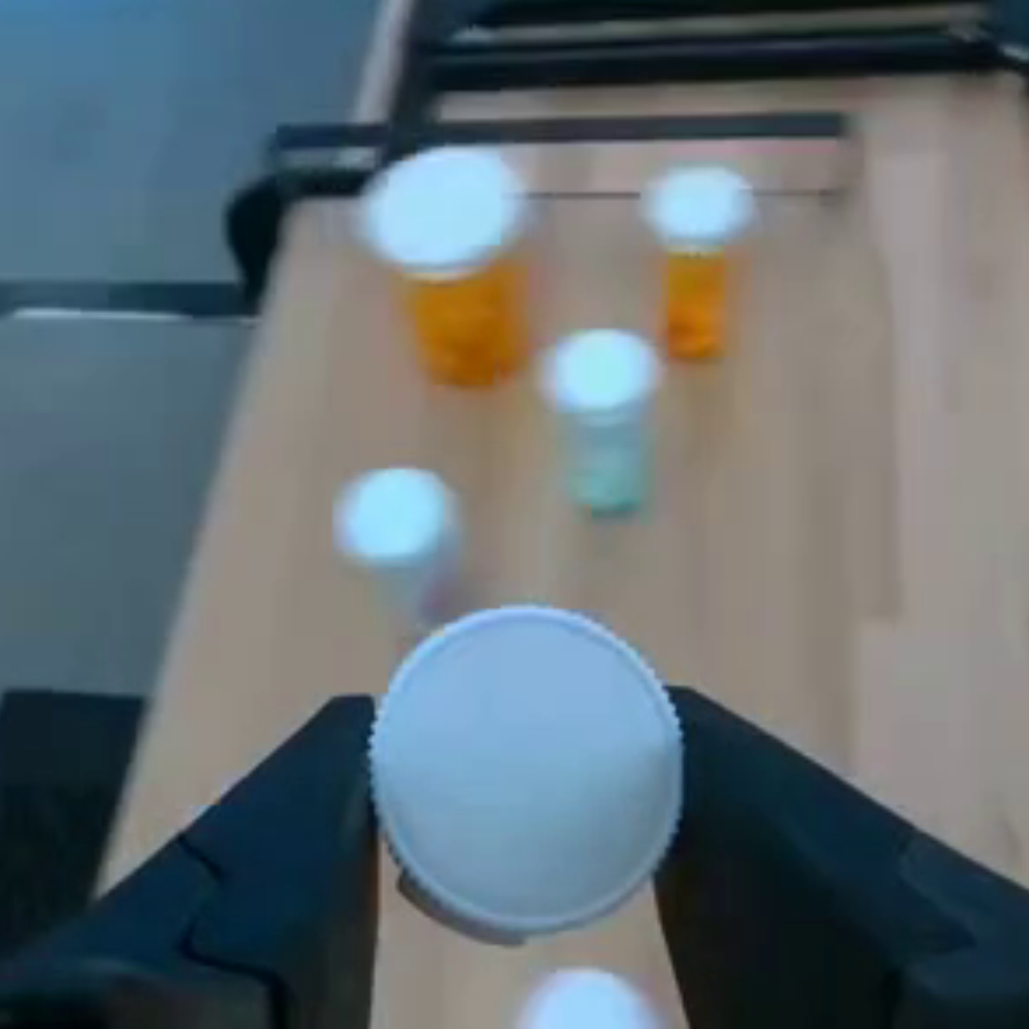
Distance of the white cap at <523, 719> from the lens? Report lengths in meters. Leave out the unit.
0.090
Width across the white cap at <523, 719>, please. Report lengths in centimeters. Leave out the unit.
2.4
